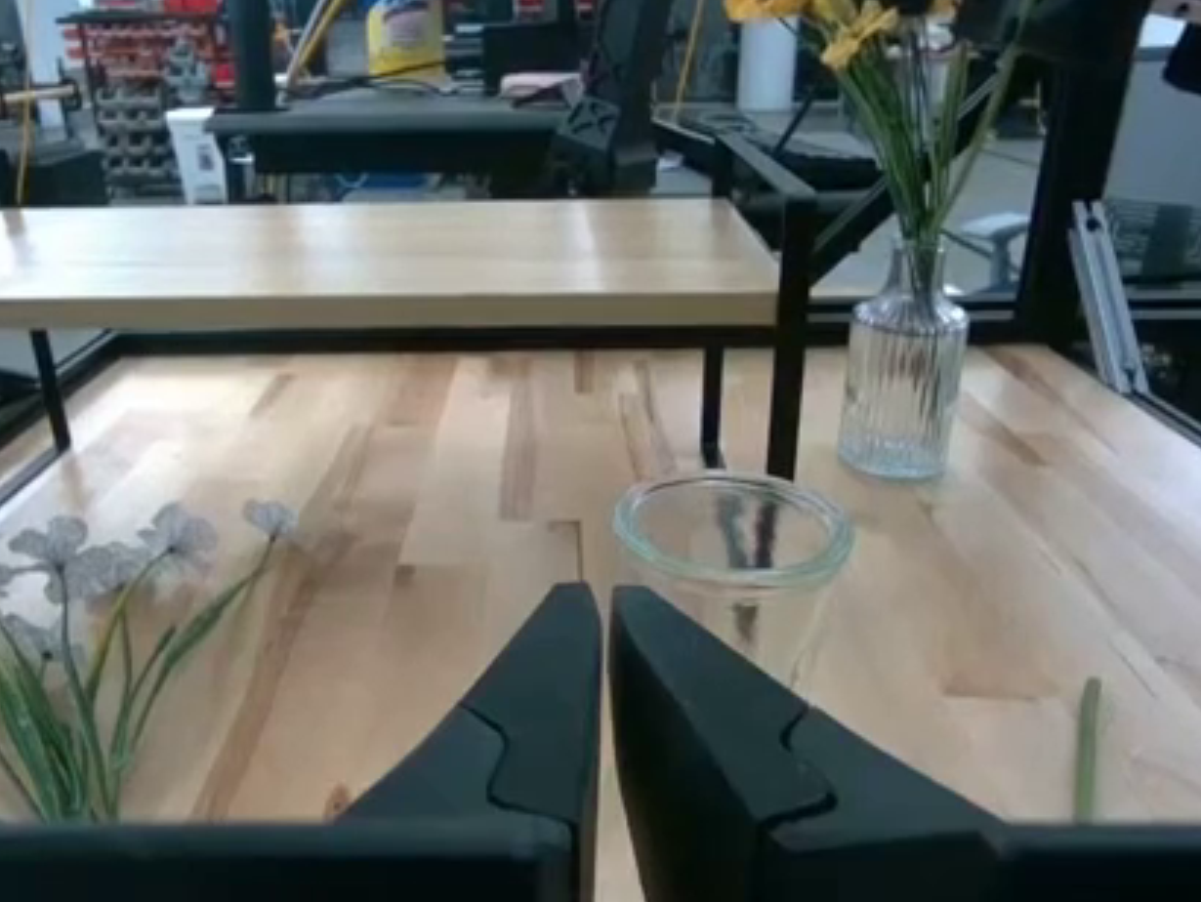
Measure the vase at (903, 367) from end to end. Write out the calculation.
True size ≈ 12.8 cm
Edges: (888, 475), (921, 243)
Size in the image = √((921 − 888)² + (475 − 243)²) = 234 px
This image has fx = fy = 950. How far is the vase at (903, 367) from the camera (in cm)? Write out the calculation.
Depth = focal length × true size / size in the image = 950 × 12.8 / 234 = 52.0 cm
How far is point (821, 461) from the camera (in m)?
0.55
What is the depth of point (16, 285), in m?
0.49
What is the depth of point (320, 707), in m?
0.39
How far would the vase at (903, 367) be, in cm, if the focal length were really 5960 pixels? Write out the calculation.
Depth = focal length × true size / size in the image = 5960 × 12.8 / 234 = 326.0 cm
